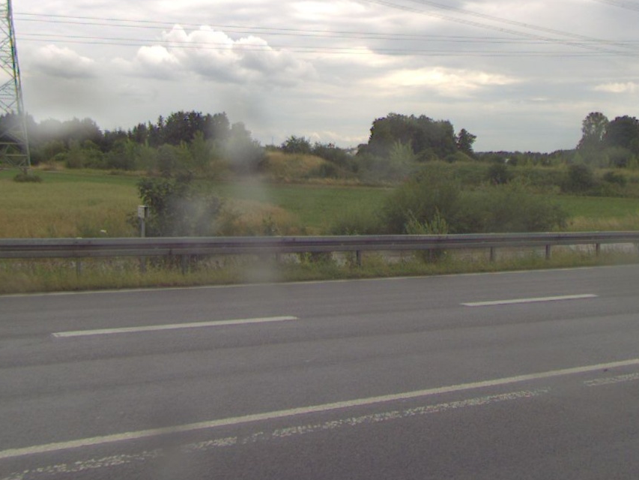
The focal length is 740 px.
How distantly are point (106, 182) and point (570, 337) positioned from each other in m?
44.5

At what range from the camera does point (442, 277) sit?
14.0 metres

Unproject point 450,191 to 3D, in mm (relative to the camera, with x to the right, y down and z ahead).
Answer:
(7364, -2671, 42144)

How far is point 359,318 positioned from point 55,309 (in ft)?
12.3

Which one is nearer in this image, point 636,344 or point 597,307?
point 636,344

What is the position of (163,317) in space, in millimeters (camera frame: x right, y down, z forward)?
(-1843, 876, 8670)

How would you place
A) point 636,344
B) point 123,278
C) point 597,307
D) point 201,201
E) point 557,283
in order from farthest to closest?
point 201,201 → point 557,283 → point 123,278 → point 597,307 → point 636,344

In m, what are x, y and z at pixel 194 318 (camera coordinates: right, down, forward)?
(-1.50, 0.89, 8.76)

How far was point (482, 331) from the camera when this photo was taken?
8.42 m

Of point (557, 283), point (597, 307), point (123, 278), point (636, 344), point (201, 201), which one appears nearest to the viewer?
point (636, 344)

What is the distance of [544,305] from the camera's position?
1057 centimetres

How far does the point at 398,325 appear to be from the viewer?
8.65m

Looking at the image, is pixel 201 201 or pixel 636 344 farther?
pixel 201 201

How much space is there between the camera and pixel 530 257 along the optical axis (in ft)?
59.2

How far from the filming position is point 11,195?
37596mm

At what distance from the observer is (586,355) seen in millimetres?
7454

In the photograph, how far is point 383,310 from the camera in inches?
382

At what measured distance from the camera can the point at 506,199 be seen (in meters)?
46.2

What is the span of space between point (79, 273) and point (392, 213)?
3103 centimetres

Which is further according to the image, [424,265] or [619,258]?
[619,258]

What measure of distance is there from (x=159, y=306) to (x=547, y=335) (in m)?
4.73

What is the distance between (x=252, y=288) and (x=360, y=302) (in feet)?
6.28

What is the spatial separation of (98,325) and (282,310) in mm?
2472
